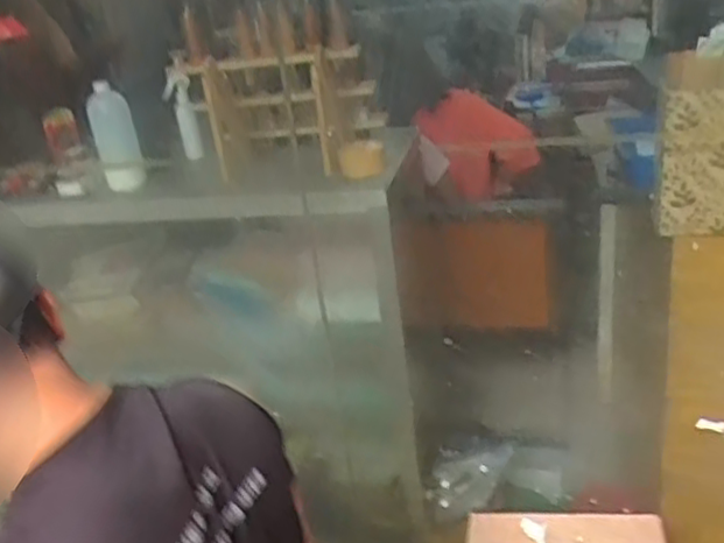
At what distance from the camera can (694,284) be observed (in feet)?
4.076

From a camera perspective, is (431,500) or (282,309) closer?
(282,309)

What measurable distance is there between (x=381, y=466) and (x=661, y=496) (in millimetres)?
572

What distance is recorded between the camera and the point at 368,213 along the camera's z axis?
1346mm

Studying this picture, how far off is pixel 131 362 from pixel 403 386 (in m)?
0.601

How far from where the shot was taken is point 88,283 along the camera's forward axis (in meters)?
1.618

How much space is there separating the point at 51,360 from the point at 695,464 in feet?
3.788

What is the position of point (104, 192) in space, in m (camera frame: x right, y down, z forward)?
(-0.475, -0.145, 1.466)

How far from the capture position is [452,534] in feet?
5.669

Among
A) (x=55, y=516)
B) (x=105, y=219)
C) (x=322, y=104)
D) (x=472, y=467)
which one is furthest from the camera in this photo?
(x=472, y=467)

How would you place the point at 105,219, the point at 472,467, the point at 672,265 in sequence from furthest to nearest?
1. the point at 472,467
2. the point at 105,219
3. the point at 672,265

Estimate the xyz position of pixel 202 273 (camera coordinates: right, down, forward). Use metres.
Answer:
(-0.310, 0.003, 1.535)

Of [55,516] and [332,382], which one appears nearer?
[55,516]

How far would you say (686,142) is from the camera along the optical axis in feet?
3.606

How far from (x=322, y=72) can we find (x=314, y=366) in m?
0.597

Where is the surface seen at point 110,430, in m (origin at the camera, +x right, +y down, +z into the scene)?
(-0.210, 0.133, 0.663)

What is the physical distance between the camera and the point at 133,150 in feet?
4.665

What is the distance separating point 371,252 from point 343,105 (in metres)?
0.260

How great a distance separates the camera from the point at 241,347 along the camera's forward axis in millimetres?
1615

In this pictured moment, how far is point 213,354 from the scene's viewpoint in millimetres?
1644

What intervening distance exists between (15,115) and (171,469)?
1.078 m

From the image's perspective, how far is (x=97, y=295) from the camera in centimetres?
163.0

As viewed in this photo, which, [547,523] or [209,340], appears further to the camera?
[209,340]
